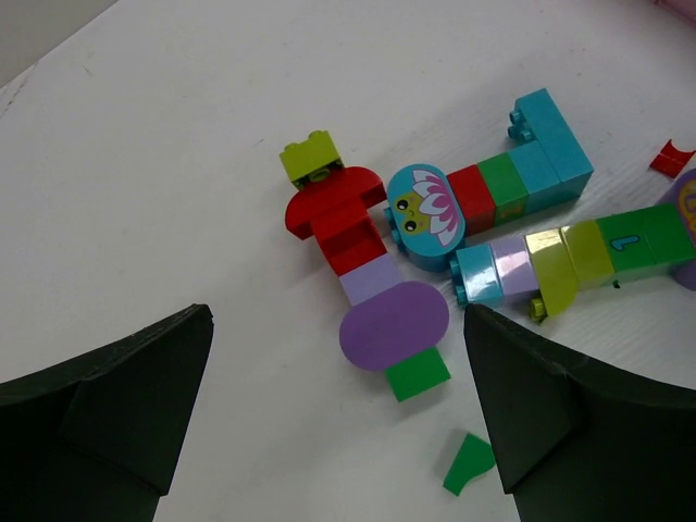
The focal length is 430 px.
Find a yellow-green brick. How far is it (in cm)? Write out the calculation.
Position in the image: (583, 239)
Edges: (578, 223), (599, 285)
Span in the image = √((599 - 578)² + (285 - 223)²) = 65 px
Physical span ≈ 3.5 cm
Distance from the camera = focal length × physical span / span in the image = 430 × 3.5 / 65 = 23.2 cm
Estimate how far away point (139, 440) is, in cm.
10.2
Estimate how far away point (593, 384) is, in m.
0.08
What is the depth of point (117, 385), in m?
0.09
